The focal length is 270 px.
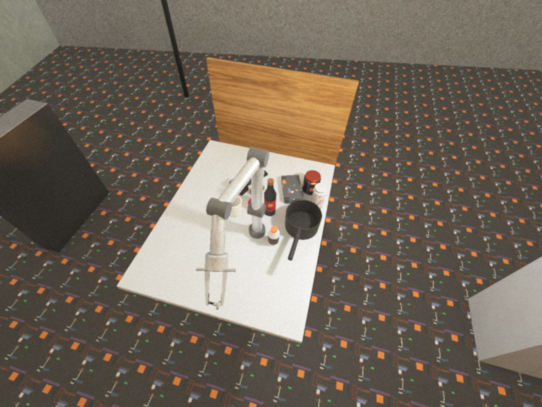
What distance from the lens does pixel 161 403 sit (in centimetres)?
147.9

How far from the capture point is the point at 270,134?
5.678 feet

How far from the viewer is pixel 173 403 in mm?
1482

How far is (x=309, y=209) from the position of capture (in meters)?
1.352

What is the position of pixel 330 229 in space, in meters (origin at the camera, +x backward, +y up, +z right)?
(-2.186, -0.208, 0.473)

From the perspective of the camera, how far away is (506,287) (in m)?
1.551

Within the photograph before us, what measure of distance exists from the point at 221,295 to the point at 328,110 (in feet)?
3.646

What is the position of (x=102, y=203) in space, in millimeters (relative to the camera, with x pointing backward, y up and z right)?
(-2297, 3, -1411)

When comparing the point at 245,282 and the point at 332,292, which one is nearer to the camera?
the point at 245,282

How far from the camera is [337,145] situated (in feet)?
5.442

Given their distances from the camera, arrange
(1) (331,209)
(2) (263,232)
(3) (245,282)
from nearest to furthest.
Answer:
(3) (245,282) → (2) (263,232) → (1) (331,209)

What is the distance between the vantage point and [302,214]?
1374 millimetres

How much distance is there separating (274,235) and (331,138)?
2.514 feet

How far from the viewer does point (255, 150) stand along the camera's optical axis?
954mm

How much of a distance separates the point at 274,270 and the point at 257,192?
36.4cm

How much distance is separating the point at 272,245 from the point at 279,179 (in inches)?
16.63
